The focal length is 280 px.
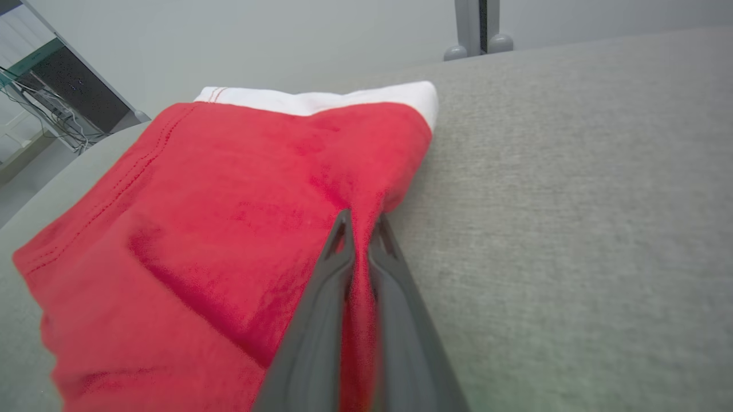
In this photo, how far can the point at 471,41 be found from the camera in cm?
45.3

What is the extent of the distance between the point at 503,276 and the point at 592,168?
0.06m

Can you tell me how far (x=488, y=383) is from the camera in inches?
3.10

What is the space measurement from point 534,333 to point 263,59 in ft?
2.14

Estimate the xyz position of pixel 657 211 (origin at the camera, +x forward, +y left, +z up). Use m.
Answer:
(0.093, -0.104, -0.004)

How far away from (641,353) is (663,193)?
0.06 m

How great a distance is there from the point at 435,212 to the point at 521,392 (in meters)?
0.07

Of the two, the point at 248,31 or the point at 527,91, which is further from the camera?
the point at 248,31

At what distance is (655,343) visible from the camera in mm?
71

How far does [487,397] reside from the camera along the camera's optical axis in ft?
0.25

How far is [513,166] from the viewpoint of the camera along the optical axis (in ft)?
0.41

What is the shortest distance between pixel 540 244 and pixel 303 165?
0.11m

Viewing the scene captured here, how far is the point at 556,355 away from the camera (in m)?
0.08

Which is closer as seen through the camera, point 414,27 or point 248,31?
point 414,27

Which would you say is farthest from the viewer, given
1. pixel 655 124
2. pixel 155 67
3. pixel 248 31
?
pixel 155 67

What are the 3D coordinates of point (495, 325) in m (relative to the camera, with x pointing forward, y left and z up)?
(0.087, -0.042, -0.040)

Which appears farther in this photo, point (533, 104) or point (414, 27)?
point (414, 27)

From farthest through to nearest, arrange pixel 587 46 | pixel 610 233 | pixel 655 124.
pixel 587 46
pixel 655 124
pixel 610 233

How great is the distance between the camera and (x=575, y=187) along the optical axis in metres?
0.11

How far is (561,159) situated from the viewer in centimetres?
12.0

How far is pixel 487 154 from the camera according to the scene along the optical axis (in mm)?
135

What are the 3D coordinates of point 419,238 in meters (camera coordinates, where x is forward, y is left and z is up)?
(0.116, -0.024, -0.016)
